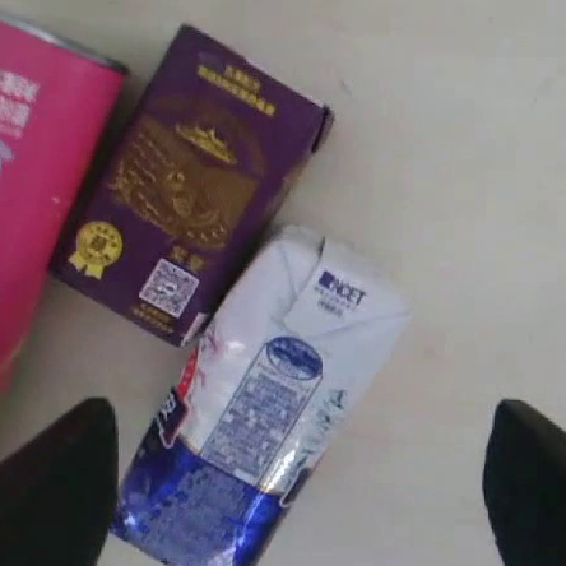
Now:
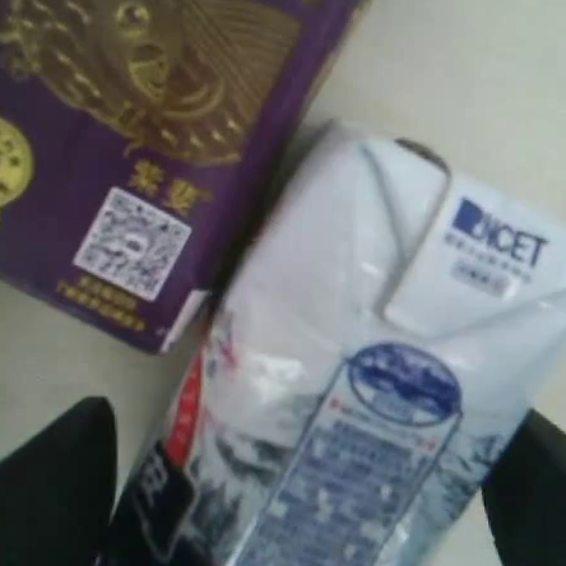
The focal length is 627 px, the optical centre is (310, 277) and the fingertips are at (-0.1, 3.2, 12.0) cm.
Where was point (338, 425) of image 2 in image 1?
[260, 375]
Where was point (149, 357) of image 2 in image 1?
[174, 348]
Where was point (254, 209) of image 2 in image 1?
[236, 271]
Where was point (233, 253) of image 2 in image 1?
[221, 293]
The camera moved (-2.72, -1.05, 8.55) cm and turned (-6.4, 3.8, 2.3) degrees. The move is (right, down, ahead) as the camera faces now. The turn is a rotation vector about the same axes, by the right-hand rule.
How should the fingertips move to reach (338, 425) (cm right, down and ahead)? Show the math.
Same point in image 1: (260, 375)
Lens distortion: small
Without the rotation = (260, 375) rotated by (6.4, -3.8, -2.3) degrees = (221, 307)
Parallax in y = 307 - 425 = -118 px
Pixels from centre = 307 - 277 = 30 px
Depth = (focal length · move down - pixels from centre · move ahead) / parallax = (627 · (-1.05) - 30 · 8.55) / (-118) = (-658.35 - 256.5) / (-118) = -914.85 / (-118) = 7.8 cm
Right of the camera = (x - centre x) · depth / focal length = (338 - 310) · 7.8 / 627 = 0.3 cm
Down from the camera = (y - centre y) · depth / focal length = (425 - 277) · 7.8 / 627 = 1.8 cm
From the fingertips = (right, down, depth) - fingertips = (0.3, 1.8, 7.8) - (-0.1, 3.2, 12.0) = (0.4, -1.4, -4.2) cm
Between the fingers? no
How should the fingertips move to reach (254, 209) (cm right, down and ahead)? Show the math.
Same point in image 1: (236, 271)
Lens distortion: small
Without the rotation = (236, 271) rotated by (6.4, -3.8, -2.3) degrees = (191, 204)
Parallax in x = 191 - 254 = -63 px
Pixels from centre = 191 - 310 = -119 px
Depth = (focal length · move right - pixels from centre · move ahead) / parallax = (627 · (-2.72) - (-119) · 8.55) / (-63) = (-1705.44 - (-1017.45)) / (-63) = -687.99 / (-63) = 10.9 cm
Right of the camera = (x - centre x) · depth / focal length = (254 - 310) · 10.9 / 627 = -1.0 cm
Down from the camera = (y - centre y) · depth / focal length = (209 - 277) · 10.9 / 627 = -1.2 cm
From the fingertips = (right, down, depth) - fingertips = (-1.0, -1.2, 10.9) - (-0.1, 3.2, 12.0) = (-0.9, -4.4, -1.1) cm
Between the fingers? no
